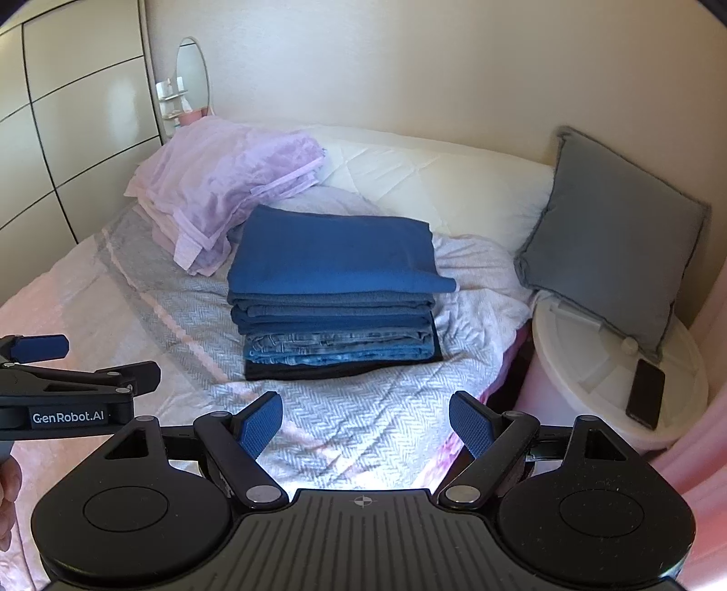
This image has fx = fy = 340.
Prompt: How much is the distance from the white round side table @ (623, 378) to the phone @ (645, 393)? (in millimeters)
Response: about 61mm

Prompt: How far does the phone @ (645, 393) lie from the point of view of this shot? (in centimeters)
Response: about 47.2cm

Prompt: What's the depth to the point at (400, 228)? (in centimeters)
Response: about 59.5cm

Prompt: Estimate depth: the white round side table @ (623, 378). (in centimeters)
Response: about 51.9cm

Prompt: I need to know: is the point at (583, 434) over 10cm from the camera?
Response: no

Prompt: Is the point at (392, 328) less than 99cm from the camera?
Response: yes

